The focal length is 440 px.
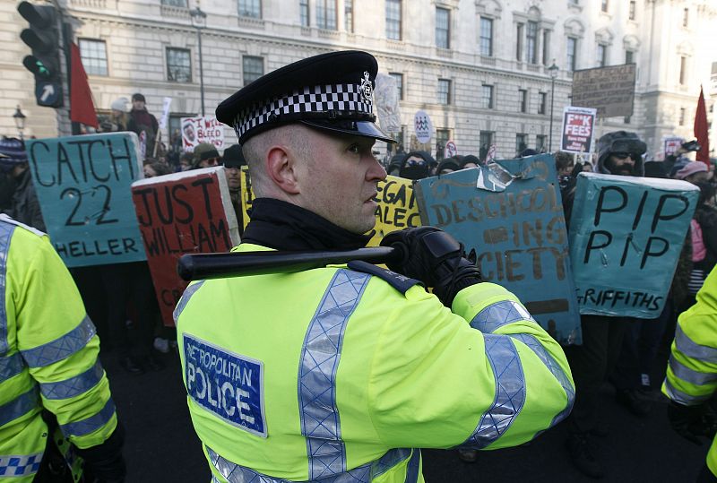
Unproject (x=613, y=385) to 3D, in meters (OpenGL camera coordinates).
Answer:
(2.38, -1.34, -4.14)

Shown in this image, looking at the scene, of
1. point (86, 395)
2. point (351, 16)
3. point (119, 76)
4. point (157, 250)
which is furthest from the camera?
point (351, 16)

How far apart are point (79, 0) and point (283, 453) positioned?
85.5ft

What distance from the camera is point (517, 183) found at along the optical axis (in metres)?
2.98

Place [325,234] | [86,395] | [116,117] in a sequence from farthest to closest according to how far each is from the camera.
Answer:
[116,117]
[86,395]
[325,234]

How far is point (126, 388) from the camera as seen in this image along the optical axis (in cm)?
405

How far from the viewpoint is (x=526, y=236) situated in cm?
296

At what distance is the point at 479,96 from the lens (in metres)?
32.2

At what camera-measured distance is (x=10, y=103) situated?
19031 mm

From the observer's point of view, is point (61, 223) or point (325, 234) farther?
point (61, 223)

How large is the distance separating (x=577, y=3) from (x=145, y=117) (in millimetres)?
36091

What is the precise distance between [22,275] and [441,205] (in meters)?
2.38

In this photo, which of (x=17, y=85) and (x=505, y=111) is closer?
(x=17, y=85)

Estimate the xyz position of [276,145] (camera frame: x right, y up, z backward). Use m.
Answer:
(-0.19, 0.22, -1.04)

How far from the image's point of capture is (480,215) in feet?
9.95

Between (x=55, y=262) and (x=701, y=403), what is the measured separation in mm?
2601

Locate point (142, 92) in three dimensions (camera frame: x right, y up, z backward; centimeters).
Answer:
(-1073, 741, -2216)

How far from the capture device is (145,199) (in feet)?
11.2

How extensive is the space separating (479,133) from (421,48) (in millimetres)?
7389

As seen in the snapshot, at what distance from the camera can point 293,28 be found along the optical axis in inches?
992

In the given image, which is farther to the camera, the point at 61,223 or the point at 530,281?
the point at 61,223

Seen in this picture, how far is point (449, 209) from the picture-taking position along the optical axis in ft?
10.1

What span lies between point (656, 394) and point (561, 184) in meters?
2.41
